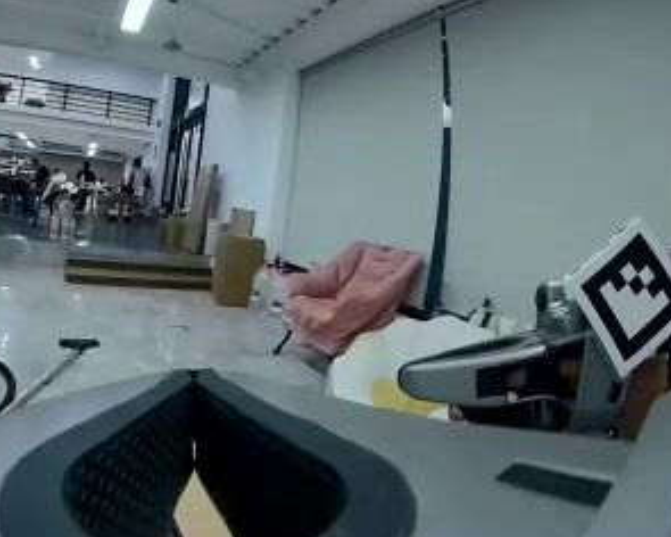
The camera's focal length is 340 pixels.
Between the spot at (253, 328) and the spot at (51, 64), the one closer to the camera is the spot at (253, 328).
The spot at (340, 187) appears at a camera distance of 3.14 m.
Comparing the spot at (469, 212) with the spot at (319, 78), the object at greater depth is the spot at (319, 78).
In this image, the depth of the spot at (456, 246) is roughly 2.39 m.
The spot at (326, 10) lies at roughly 2.67 m from the camera.
The spot at (469, 212) and the spot at (326, 10) are 2.12 m apart.
A straight line from the spot at (51, 64) to the spot at (340, 187) would be 5.50 m long.
